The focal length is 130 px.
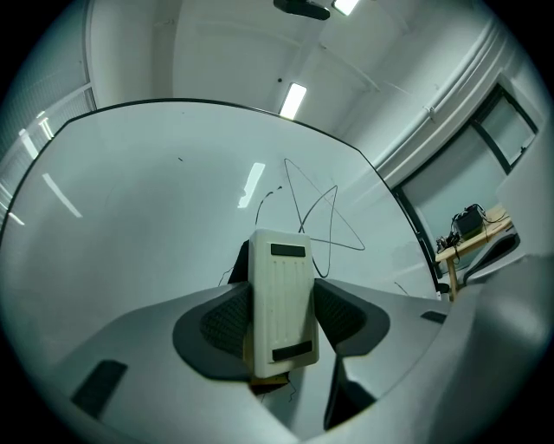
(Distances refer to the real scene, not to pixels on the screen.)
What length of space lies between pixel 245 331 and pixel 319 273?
0.102 m

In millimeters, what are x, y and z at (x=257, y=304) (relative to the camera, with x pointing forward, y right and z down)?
(76, -13, 55)

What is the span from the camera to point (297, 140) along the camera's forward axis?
31.2 centimetres

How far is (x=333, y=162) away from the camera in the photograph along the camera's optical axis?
1.102 ft

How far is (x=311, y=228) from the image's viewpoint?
0.173 metres

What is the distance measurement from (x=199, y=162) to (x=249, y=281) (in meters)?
0.160

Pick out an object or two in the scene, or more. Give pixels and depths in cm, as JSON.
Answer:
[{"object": "eraser", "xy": [279, 303], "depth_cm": 7.9}, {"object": "scribble", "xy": [317, 212], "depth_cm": 19.5}]

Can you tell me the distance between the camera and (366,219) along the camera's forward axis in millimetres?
255

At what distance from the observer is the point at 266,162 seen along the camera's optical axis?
0.674ft

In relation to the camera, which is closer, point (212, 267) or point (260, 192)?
point (212, 267)

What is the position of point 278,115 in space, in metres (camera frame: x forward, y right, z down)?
(0.364, 0.001, -0.345)

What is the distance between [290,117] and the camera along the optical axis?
1.358 metres

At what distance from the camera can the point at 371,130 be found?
1.622 m

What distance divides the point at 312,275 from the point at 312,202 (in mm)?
129

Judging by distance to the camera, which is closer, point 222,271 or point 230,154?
point 222,271

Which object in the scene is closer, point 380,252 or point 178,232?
point 178,232

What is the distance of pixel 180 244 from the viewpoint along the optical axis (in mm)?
100

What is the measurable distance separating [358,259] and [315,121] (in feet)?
8.225
